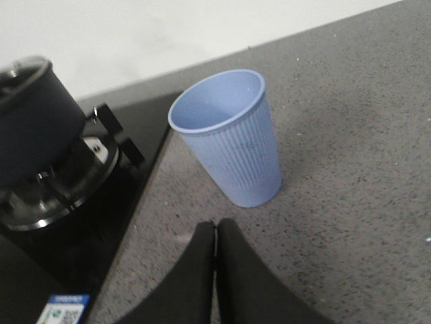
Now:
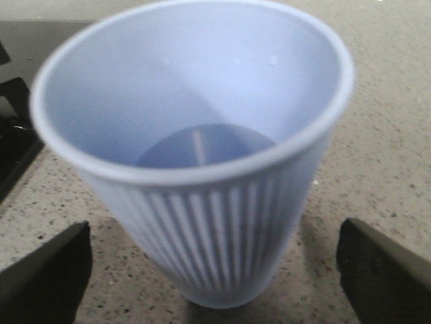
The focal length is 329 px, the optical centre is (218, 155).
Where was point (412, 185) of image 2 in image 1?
[352, 133]
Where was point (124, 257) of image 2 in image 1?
[208, 197]
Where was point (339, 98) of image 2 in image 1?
[261, 94]
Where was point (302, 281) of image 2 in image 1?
[294, 187]
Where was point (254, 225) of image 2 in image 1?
[246, 141]
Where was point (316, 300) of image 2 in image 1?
[301, 192]
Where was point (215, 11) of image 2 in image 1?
[223, 75]
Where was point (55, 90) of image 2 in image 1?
[175, 115]
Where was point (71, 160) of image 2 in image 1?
[188, 128]
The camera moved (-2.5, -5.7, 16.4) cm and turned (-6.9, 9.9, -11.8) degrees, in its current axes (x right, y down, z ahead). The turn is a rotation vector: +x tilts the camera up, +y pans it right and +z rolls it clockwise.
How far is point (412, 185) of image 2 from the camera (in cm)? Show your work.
In image 1: (352, 133)
Lens distortion: small
With the camera's turn undone = (352, 133) rotated by (6.9, -9.9, 11.8) degrees = (296, 116)
Shift in x = 296 - 412 = -116 px
Pixels from centre = 296 - 218 = 78 px
Depth = (focal length · move right - pixels from centre · move ahead) / shift = (329 · (-2.5) - 78 · 16.4) / (-116) = (-822.5 - 1279.2) / (-116) = -2101.7 / (-116) = 18.1 cm
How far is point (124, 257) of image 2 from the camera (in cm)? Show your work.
In image 1: (208, 197)
Lens distortion: small
With the camera's turn undone = (208, 197) rotated by (6.9, -9.9, 11.8) degrees = (146, 149)
Shift in y = 149 - 257 = -108 px
Pixels from centre = 149 - 155 = -6 px
Depth = (focal length · move down - pixels from centre · move ahead) / shift = (329 · (-5.7) - (-6) · 16.4) / (-108) = (-1875.3 - (-98.4)) / (-108) = -1776.9 / (-108) = 16.5 cm
